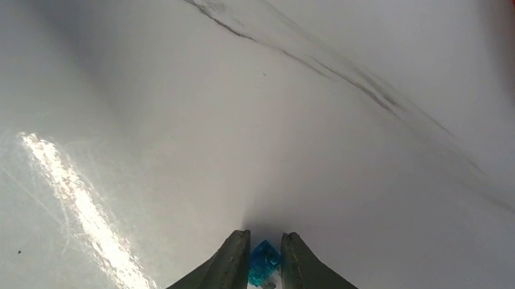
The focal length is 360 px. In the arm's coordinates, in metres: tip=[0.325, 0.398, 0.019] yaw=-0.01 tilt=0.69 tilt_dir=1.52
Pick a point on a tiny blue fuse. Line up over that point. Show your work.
Tiny blue fuse: pixel (263, 262)
Where the gripper would land: (257, 236)
Gap right in the picture ≈ 0.002 m
Gap up in the picture ≈ -0.010 m
Picture right, in the arm's axes = (cos(yaw), sin(yaw)) = (cos(-0.01), sin(-0.01)) = (1.000, -0.010)
Picture up, in the arm's axes = (-sin(yaw), cos(yaw)) = (0.010, 1.000)
Move = gap right × picture right + gap up × picture up = 0.002 × (1.000, -0.010) + (-0.010) × (0.010, 1.000) = (0.002, -0.010) m
New position = tip + move = (0.325, 0.398) + (0.002, -0.010) = (0.327, 0.388) m
Length of the move = √(0.002² + (-0.010)²) = 0.010 m
Already lined up (within 0.02 m)? 0.010 < 0.02, so yes
